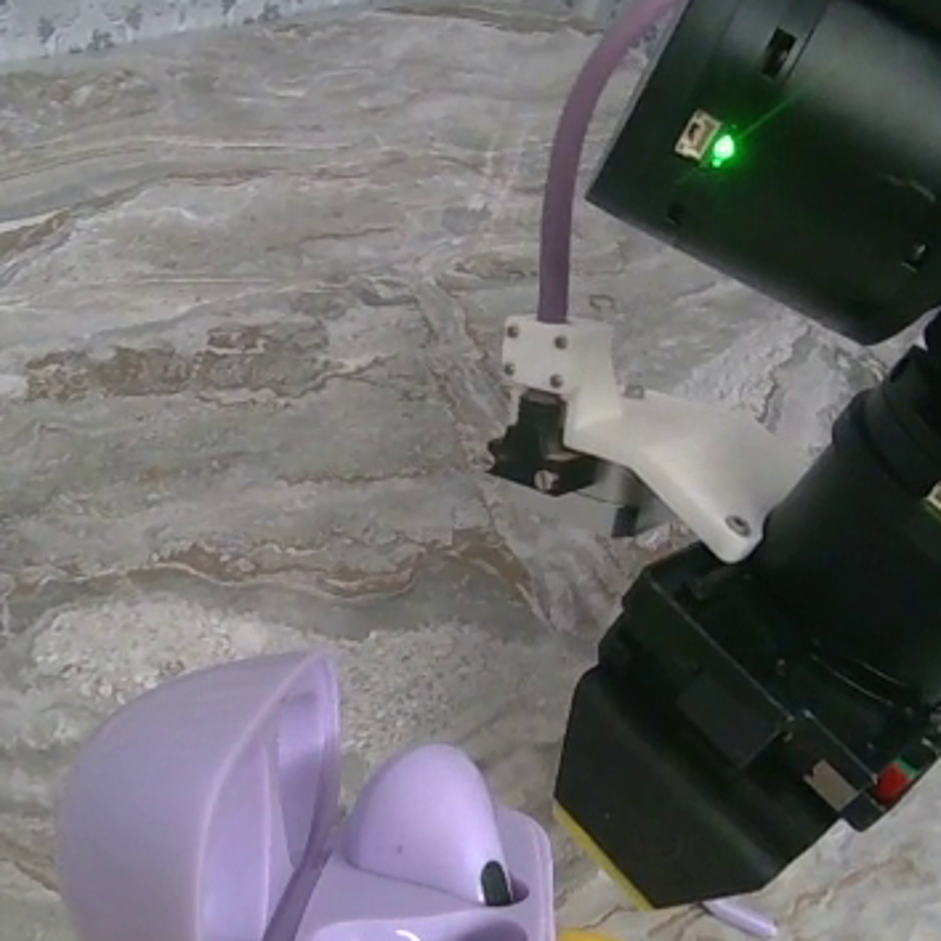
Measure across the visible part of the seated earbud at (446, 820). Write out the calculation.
Real size ≈ 1.2 cm
Opposite edges: (360, 795), (498, 835)
Apparent size = √((498 − 360)² + (835 − 795)²) = 144 px
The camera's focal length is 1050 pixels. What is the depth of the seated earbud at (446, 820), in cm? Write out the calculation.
Depth = focal length × real size / apparent size = 1050 × 1.2 / 144 = 8.8 cm
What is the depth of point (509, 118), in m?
0.572
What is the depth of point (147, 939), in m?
0.068
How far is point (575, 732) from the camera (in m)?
0.229
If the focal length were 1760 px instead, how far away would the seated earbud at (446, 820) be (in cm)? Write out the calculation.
Depth = focal length × real size / apparent size = 1760 × 1.2 / 144 = 14.7 cm
